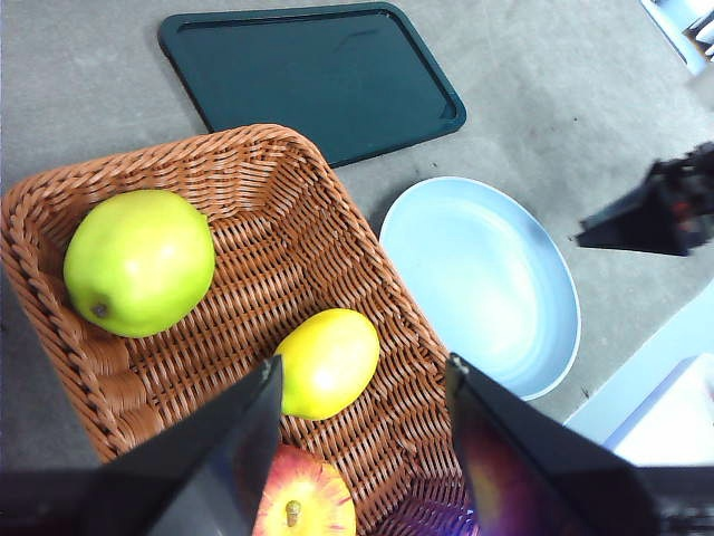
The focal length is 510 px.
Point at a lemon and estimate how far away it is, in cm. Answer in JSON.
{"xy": [326, 363], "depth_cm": 28.4}
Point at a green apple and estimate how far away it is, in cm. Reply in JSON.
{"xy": [138, 261], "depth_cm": 25.0}
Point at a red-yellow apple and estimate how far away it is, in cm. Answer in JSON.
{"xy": [305, 503], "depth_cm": 23.9}
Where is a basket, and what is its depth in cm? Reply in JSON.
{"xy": [369, 269], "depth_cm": 33.9}
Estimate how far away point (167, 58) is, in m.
0.41
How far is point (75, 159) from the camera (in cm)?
34.1
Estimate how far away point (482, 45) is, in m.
0.60
